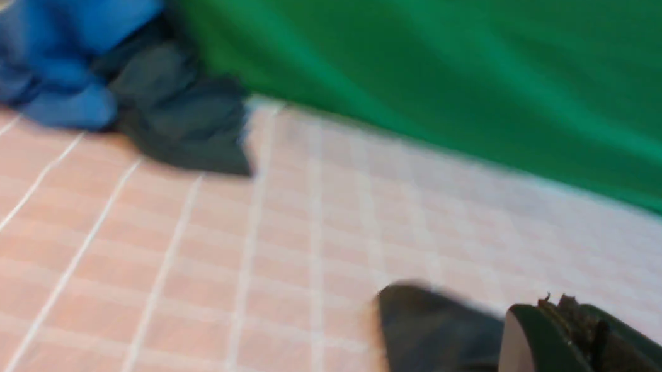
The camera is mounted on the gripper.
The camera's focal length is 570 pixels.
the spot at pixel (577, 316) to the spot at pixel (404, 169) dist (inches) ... 19.4
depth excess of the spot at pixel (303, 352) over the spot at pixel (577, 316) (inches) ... 8.4
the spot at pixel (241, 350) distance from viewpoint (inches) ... 12.0
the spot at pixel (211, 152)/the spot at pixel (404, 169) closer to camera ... spot at pixel (211, 152)
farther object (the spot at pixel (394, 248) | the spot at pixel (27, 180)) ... spot at pixel (394, 248)
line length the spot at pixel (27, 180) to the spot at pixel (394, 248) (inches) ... 10.5
